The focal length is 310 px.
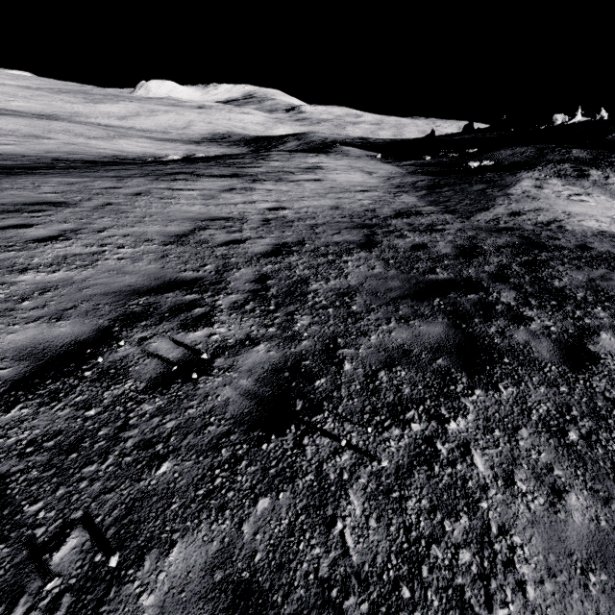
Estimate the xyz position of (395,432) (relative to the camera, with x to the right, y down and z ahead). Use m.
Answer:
(0.68, 0.97, 2.37)

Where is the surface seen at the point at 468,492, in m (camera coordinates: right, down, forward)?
(1.03, 1.18, 1.97)

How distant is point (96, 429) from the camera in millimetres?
2350

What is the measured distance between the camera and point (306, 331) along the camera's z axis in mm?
3670

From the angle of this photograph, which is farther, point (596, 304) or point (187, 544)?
point (596, 304)

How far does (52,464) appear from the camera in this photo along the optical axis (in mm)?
2088

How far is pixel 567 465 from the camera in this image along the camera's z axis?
7.07ft

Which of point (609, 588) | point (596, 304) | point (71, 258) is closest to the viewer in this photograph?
point (609, 588)

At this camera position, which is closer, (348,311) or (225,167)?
(348,311)

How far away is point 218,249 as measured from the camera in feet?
20.0

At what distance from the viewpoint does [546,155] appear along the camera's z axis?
23781 mm

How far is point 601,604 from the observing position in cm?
149

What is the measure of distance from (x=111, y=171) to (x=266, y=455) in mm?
14067

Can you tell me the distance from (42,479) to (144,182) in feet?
35.9

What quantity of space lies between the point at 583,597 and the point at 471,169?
24.5 metres

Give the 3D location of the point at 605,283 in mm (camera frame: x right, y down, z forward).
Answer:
(5106, -403, 5262)

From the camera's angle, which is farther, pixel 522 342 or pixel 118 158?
pixel 118 158

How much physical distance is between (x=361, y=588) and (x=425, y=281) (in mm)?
4437

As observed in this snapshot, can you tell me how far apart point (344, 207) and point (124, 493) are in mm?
10347

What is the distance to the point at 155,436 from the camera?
2.30m

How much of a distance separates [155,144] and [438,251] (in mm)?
71393

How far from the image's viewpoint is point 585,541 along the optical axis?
5.69 ft

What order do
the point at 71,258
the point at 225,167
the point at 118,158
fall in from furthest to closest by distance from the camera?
the point at 118,158 > the point at 225,167 > the point at 71,258
